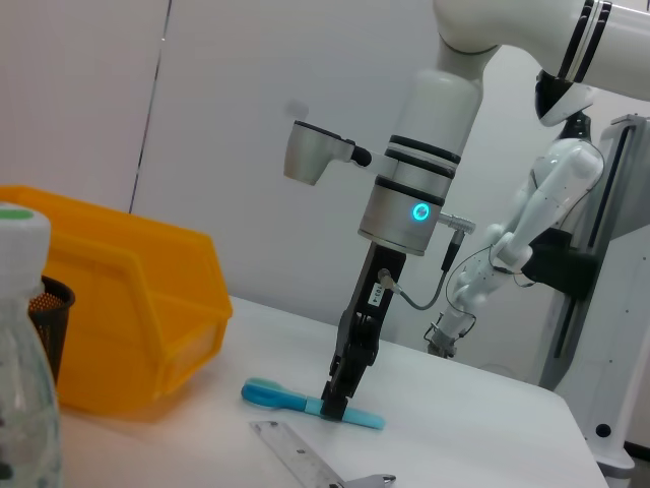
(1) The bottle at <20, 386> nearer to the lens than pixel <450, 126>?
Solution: Yep.
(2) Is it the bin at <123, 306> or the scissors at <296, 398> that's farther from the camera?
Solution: The scissors.
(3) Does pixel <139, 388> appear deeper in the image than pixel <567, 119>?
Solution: Nope.
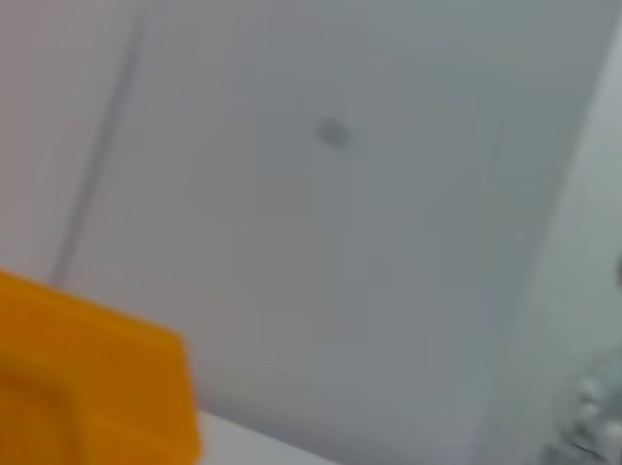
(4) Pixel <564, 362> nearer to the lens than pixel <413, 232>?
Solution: Nope.
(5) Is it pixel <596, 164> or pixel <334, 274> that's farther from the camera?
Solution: Pixel <596, 164>.
